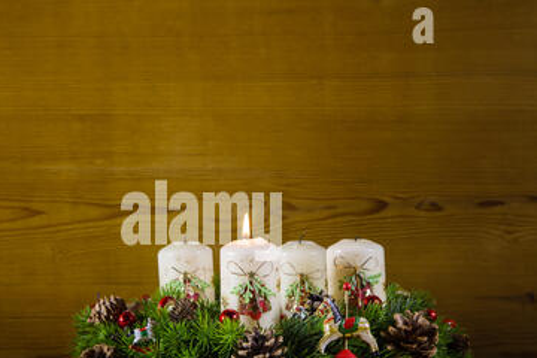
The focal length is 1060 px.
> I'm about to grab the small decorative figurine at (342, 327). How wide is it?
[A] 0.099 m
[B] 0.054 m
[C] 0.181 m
B
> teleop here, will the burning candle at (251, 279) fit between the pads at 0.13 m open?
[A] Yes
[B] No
A
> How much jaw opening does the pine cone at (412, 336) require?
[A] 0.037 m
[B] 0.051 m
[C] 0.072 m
B
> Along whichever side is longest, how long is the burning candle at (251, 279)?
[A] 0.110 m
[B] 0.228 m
A
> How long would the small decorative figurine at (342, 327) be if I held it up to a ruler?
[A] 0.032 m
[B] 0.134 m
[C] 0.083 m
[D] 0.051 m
C
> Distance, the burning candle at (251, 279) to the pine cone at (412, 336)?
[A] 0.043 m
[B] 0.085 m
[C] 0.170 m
C
